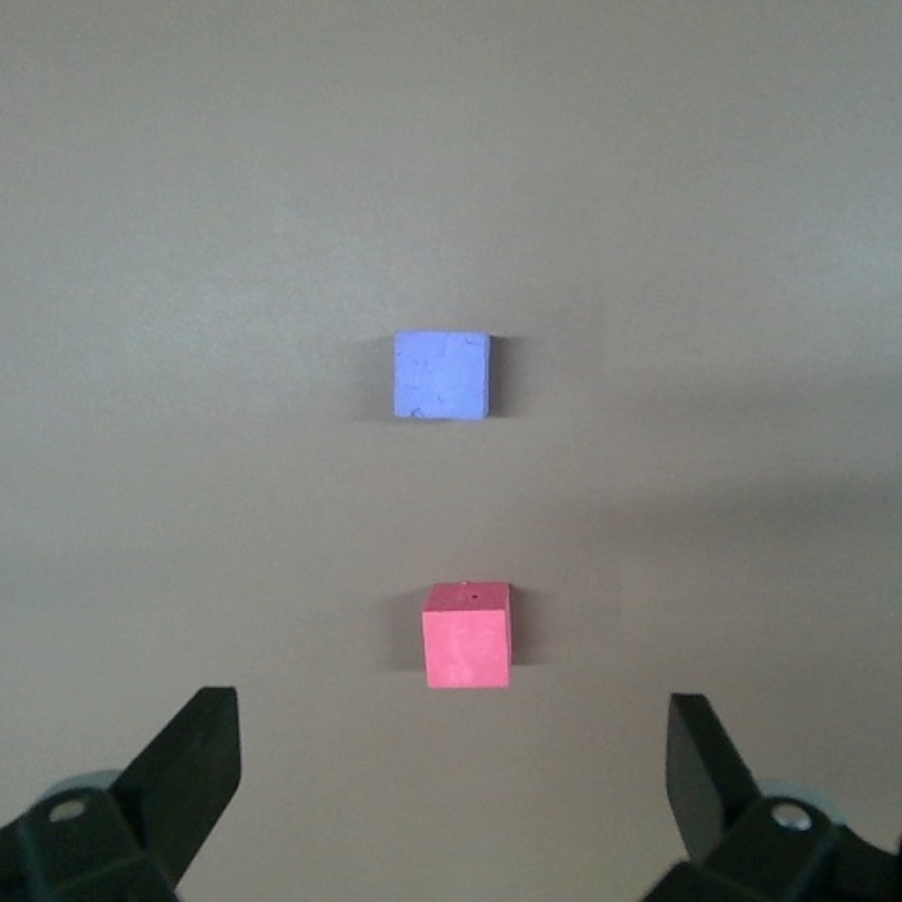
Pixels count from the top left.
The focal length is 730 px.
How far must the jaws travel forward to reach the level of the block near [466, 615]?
35.0 centimeters more.
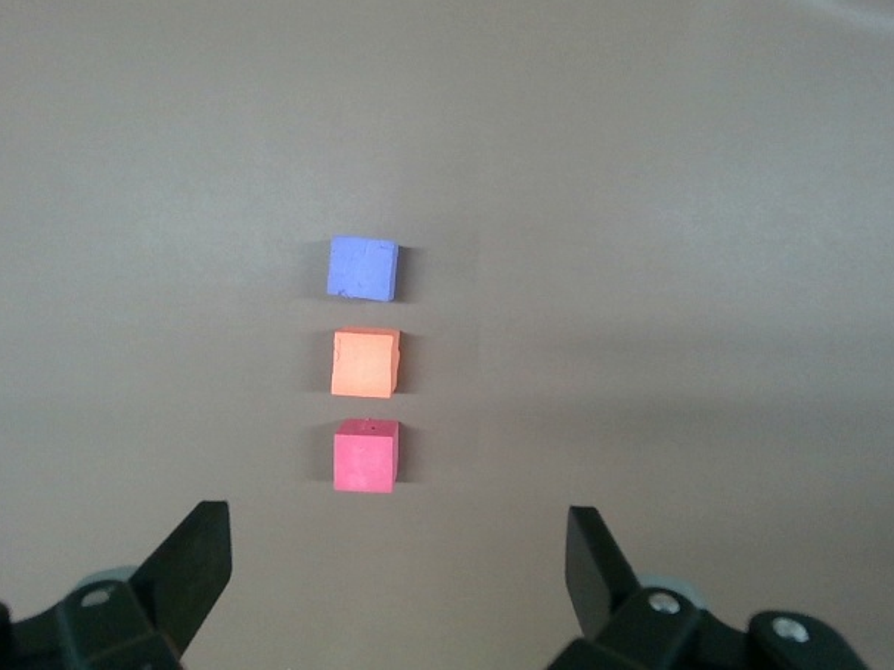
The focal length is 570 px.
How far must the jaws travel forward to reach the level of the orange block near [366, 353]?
40.3 centimeters more.
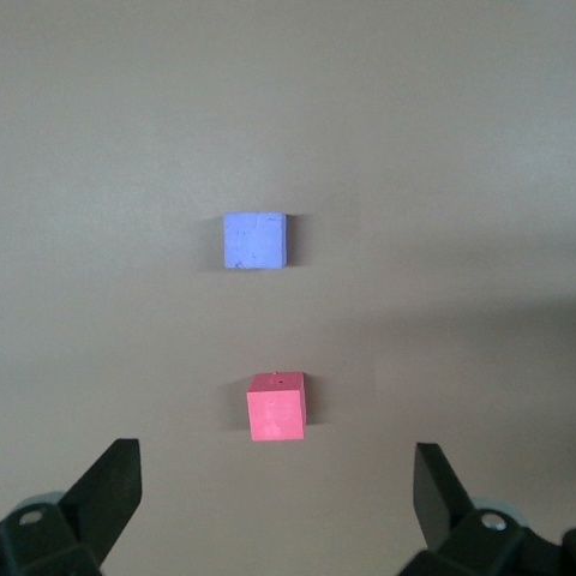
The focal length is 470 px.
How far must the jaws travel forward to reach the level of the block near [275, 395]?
34.8 centimeters more.
